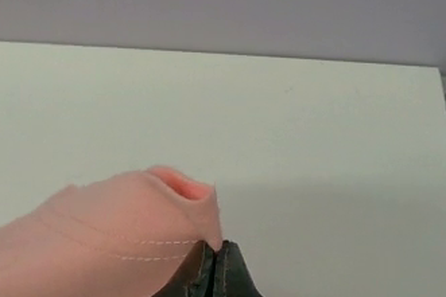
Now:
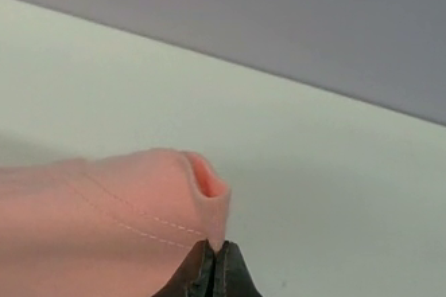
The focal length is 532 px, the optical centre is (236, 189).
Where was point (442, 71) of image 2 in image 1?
[351, 0]
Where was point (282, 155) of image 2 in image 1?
[210, 128]
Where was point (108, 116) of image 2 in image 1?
[27, 125]
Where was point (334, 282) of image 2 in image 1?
[285, 247]
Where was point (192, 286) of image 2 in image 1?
on the gripper
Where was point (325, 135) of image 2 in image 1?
[256, 100]
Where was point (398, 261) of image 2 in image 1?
[358, 213]
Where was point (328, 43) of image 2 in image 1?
[221, 2]
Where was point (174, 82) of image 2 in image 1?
[90, 81]
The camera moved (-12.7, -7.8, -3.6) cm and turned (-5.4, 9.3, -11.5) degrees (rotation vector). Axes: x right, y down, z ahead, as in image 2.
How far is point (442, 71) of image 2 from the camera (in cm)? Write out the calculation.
In image 1: (351, 0)
Lens distortion: small
With the camera's turn undone = (351, 0) rotated by (5.4, -9.3, 11.5) degrees = (306, -33)
Disparity in x = 306 - 442 = -136 px
Pixels from centre = 306 - 236 = 70 px
Depth = (focal length · move right - pixels from centre · move ahead) / disparity = (532 · (-12.7) - 70 · (-3.6)) / (-136) = (-6756.4 - (-252)) / (-136) = -6504.4 / (-136) = 47.8 cm
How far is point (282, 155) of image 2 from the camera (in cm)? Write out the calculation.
In image 1: (210, 128)
Lens distortion: small
With the camera's turn undone = (210, 128) rotated by (5.4, -9.3, 11.5) degrees = (140, 62)
Disparity in x = 140 - 282 = -142 px
Pixels from centre = 140 - 236 = -96 px
Depth = (focal length · move right - pixels from centre · move ahead) / disparity = (532 · (-12.7) - (-96) · (-3.6)) / (-142) = (-6756.4 - 345.6) / (-142) = -7102 / (-142) = 50.0 cm
